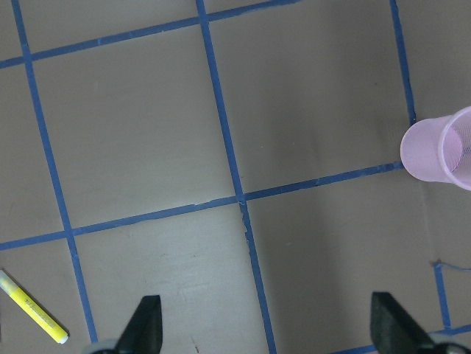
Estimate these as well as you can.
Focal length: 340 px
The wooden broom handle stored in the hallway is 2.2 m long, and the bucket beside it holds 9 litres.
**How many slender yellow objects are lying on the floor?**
One

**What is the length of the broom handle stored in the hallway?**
The broom handle is 2.2 m long.

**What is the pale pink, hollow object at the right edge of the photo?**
A cup

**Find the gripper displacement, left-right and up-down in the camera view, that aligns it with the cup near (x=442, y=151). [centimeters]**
19.9 centimeters right, then 6.3 centimeters up

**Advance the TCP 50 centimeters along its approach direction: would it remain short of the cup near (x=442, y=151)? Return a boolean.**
false

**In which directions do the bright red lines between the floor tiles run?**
The lines between the floor tiles are blue rather than red.

